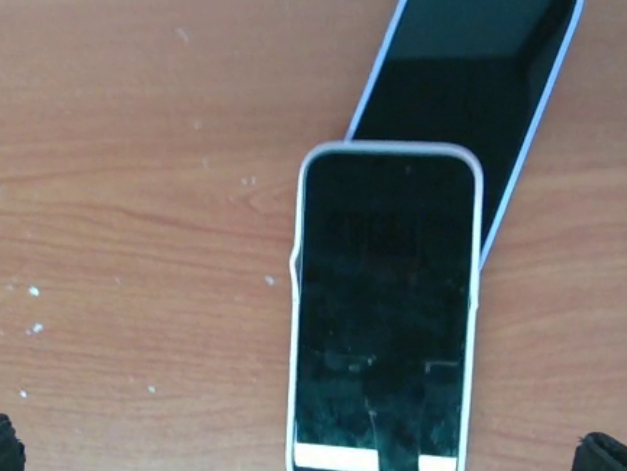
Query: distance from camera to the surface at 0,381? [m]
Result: 0.266 m
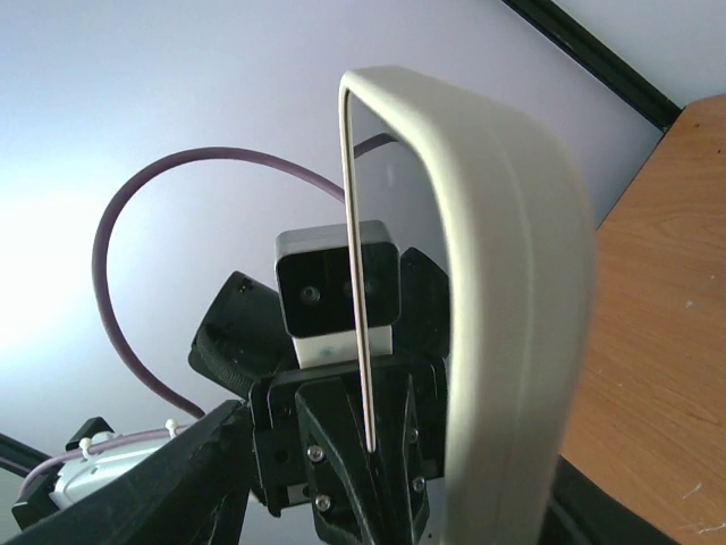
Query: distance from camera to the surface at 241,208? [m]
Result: 0.664 m
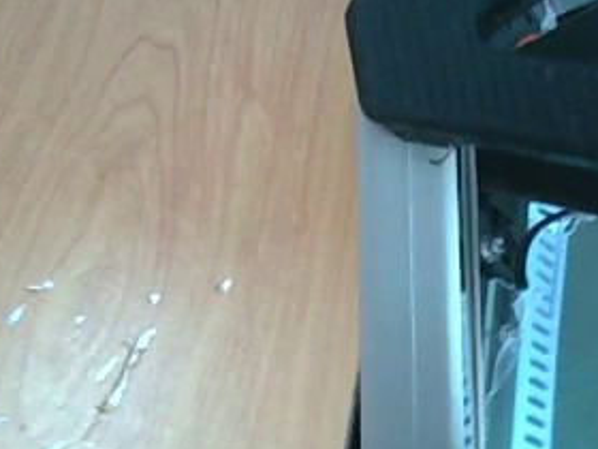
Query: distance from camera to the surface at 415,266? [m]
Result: 0.097 m
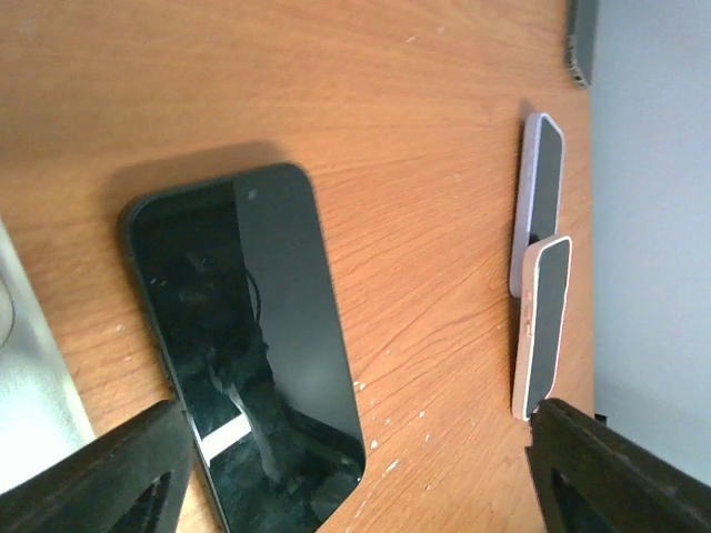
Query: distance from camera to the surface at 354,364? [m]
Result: 0.204 m
